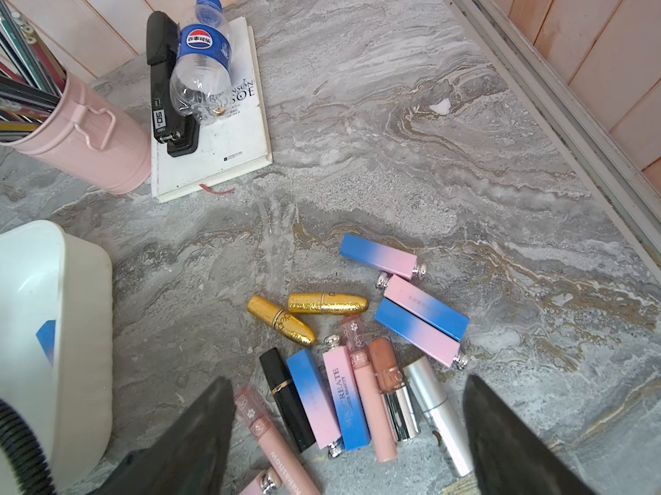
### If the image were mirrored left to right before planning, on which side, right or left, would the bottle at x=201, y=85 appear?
right

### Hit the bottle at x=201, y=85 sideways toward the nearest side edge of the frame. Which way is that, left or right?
left

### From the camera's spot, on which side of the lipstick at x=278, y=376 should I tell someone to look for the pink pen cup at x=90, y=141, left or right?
left

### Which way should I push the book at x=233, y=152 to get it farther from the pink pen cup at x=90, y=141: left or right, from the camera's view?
right

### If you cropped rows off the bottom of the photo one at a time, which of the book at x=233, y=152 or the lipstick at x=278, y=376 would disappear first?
the lipstick

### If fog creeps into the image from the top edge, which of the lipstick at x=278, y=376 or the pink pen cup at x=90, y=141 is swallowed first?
the pink pen cup

